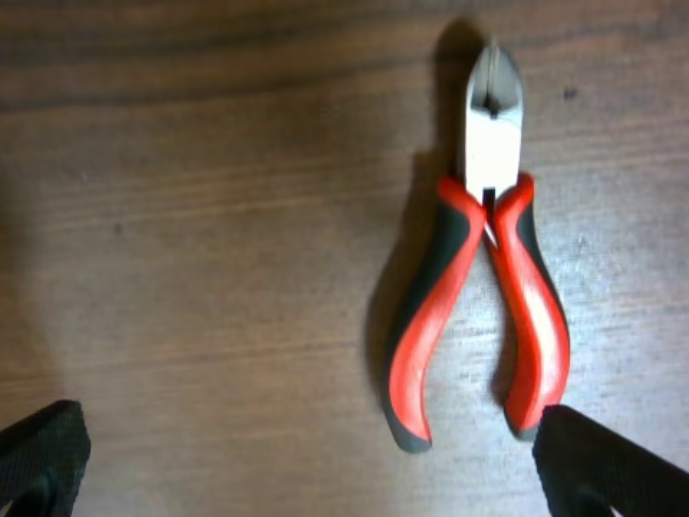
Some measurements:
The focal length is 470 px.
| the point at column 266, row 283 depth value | 125 mm |
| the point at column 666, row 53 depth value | 108 mm |
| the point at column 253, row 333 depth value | 131 mm |
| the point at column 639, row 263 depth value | 131 mm |
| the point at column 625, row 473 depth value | 72 mm |
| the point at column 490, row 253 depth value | 124 mm |
